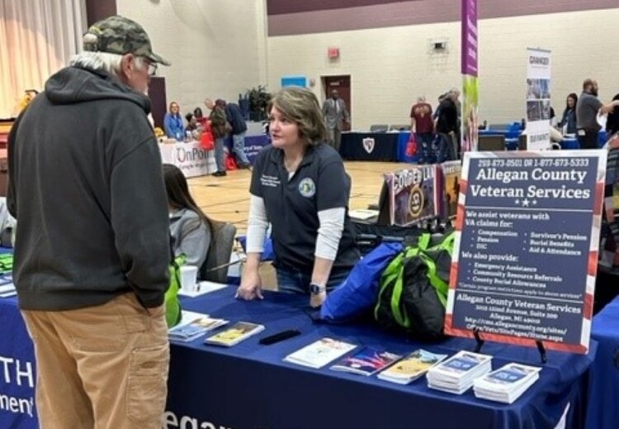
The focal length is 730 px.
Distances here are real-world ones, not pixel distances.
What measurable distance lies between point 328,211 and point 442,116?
10.4 m

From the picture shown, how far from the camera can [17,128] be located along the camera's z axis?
1.69m

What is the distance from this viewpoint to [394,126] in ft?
50.6

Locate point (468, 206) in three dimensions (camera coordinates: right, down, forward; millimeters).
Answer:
(410, -21, 1887)

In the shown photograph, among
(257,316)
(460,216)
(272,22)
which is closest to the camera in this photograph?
(460,216)

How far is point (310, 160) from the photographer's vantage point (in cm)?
231

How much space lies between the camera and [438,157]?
12688mm

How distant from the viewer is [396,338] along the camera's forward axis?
6.61 ft

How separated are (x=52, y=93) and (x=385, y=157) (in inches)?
497

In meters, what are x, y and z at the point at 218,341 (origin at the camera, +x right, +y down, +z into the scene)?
(-0.25, 0.35, 2.02)

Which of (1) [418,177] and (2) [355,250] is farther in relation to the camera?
(1) [418,177]

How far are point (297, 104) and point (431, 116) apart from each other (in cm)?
1063

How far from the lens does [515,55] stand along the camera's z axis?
14.1 metres

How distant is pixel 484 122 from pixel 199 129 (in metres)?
5.79

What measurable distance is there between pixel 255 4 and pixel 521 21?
597 centimetres

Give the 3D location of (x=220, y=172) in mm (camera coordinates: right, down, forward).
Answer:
(-1502, -713, 12375)

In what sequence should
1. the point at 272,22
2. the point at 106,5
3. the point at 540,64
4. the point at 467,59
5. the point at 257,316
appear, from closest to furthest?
1. the point at 257,316
2. the point at 467,59
3. the point at 540,64
4. the point at 106,5
5. the point at 272,22

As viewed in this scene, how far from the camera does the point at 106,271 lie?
162 centimetres

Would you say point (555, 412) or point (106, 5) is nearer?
point (555, 412)

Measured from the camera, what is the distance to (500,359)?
1812 mm

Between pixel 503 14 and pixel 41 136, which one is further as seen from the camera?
pixel 503 14

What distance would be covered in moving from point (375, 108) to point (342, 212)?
541 inches

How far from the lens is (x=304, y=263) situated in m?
2.45
